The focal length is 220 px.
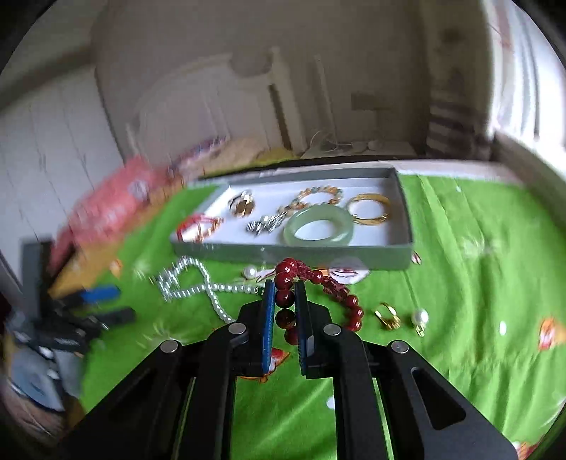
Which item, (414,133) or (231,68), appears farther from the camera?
(231,68)

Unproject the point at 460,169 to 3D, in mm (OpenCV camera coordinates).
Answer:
(321, -118, 291)

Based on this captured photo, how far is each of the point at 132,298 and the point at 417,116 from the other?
1.16 m

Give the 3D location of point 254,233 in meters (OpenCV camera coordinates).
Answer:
(-0.039, -0.001, 0.277)

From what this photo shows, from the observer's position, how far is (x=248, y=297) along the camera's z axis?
0.20m

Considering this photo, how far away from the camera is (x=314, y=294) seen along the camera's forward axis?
0.18 m

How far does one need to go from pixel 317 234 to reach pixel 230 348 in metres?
0.19

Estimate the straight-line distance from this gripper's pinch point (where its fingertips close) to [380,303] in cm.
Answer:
8.5

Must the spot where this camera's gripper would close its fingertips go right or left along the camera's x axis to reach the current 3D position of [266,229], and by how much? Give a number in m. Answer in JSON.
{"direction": "left", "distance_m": 0.025}

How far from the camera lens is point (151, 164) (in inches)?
61.10

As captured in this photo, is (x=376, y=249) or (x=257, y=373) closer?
(x=257, y=373)

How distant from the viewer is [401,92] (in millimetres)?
722

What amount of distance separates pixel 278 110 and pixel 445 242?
1.03m

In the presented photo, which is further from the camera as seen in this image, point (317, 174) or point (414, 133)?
point (414, 133)

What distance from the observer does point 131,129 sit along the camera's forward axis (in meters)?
1.37

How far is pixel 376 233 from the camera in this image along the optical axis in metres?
0.22

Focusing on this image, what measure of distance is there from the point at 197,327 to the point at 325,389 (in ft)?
0.42

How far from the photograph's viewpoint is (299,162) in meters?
0.45

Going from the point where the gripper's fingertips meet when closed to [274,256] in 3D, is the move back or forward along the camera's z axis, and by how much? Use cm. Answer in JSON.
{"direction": "forward", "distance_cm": 8.6}

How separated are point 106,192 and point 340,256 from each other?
1.18 metres

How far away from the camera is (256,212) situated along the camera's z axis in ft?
1.04

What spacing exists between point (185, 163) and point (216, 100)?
0.45 m

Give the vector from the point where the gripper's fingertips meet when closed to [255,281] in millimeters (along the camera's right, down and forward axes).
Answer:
(-31, 11, 85)

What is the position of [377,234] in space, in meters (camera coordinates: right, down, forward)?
(0.100, 0.000, 0.221)

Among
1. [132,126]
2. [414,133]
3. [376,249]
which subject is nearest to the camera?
[376,249]

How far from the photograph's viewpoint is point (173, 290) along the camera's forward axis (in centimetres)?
22.1

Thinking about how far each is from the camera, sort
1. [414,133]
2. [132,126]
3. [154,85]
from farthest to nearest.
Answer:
[132,126] > [154,85] > [414,133]
